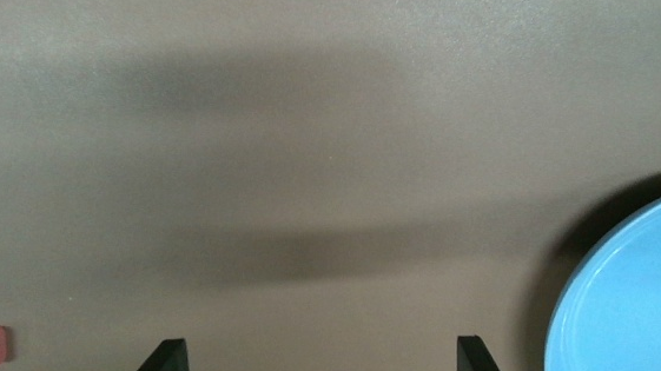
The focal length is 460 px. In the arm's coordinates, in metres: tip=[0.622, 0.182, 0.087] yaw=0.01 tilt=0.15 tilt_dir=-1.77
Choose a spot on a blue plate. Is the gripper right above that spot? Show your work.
Blue plate: pixel (658, 317)
Going straight down, the gripper lands at: (337, 243)
Error right in the picture ≈ 0.183 m
Error up in the picture ≈ -0.046 m
Picture right, in the arm's axes = (cos(yaw), sin(yaw)) = (cos(0.01), sin(0.01)) = (1.000, 0.010)
Picture up, in the arm's axes = (-sin(yaw), cos(yaw)) = (-0.010, 1.000)
Move = error right × picture right + error up × picture up = 0.183 × (1.000, 0.010) + (-0.046) × (-0.010, 1.000) = (0.183, -0.044) m
New position = tip + move = (0.622, 0.182) + (0.183, -0.044) = (0.805, 0.138) m
Distance to move = √(0.183² + (-0.044)²) = 0.188 m
Lined up (within 0.02 m)? 0.188 ≥ 0.02, so no
